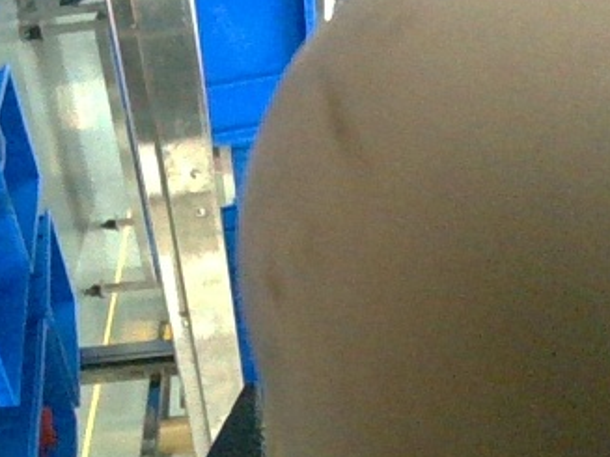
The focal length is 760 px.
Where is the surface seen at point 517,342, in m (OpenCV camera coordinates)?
(0.015, 0.008, 0.054)

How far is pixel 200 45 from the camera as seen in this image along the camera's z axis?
93.8 cm

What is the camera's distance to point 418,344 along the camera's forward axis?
56mm

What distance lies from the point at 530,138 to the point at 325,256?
1.8cm

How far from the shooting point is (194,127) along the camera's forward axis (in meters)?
0.984

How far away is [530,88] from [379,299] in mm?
19

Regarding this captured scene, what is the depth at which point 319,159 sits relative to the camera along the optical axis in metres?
0.062

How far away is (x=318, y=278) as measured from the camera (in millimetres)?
62

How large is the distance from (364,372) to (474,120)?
0.021 metres

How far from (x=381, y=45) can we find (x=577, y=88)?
0.61 inches

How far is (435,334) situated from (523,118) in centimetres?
1.7

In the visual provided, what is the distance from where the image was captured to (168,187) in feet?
3.352

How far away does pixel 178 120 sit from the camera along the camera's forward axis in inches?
38.36

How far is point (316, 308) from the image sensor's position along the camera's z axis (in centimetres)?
6.2

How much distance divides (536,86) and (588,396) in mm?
22

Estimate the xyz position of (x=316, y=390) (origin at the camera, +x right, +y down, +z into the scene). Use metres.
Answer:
(0.001, 0.014, 0.064)

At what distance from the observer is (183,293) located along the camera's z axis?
1040 mm

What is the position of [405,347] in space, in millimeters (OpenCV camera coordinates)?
(7, 9, 57)
